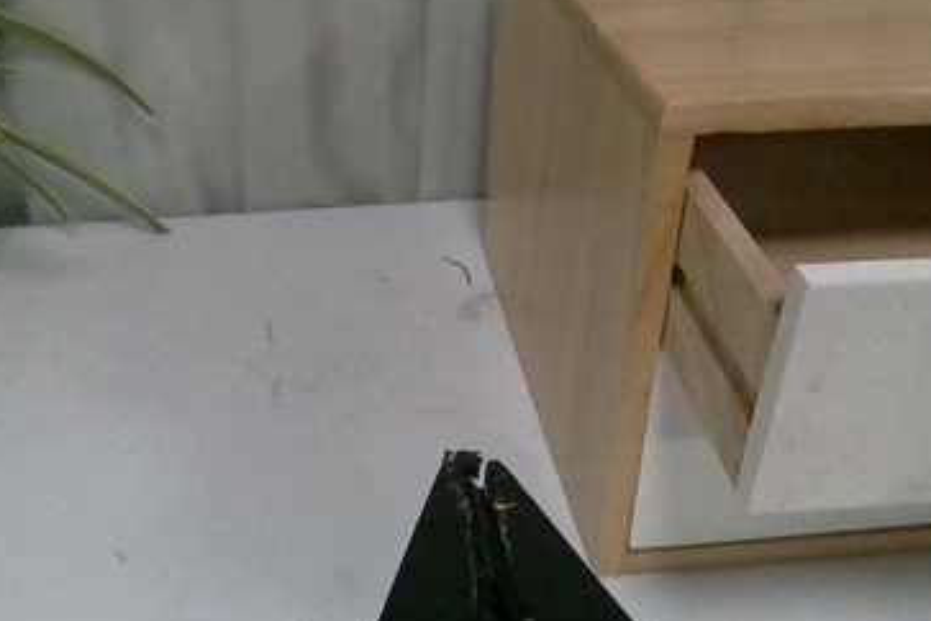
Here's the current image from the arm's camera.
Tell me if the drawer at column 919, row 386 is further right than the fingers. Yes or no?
Yes.
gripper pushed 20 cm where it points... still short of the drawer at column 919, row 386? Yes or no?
No.
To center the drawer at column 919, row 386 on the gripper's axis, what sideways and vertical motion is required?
Right: 13.8 cm and down: 9.5 cm.
